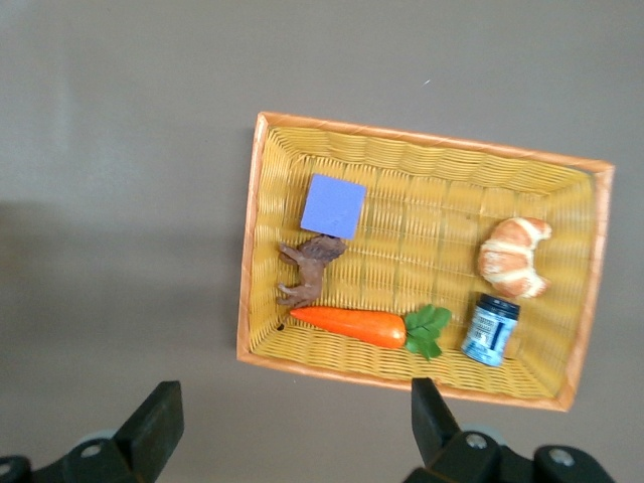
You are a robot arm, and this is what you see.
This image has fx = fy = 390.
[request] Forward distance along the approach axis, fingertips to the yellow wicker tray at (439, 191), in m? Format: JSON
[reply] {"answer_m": 0.328}
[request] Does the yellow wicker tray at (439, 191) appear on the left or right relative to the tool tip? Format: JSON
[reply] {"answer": "right"}
